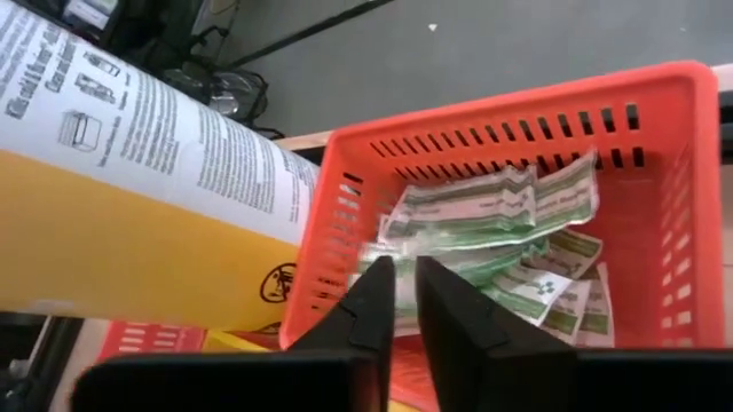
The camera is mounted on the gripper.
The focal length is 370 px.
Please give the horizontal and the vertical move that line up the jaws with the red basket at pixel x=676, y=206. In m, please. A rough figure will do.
0.08 meters right, 0.01 meters up.

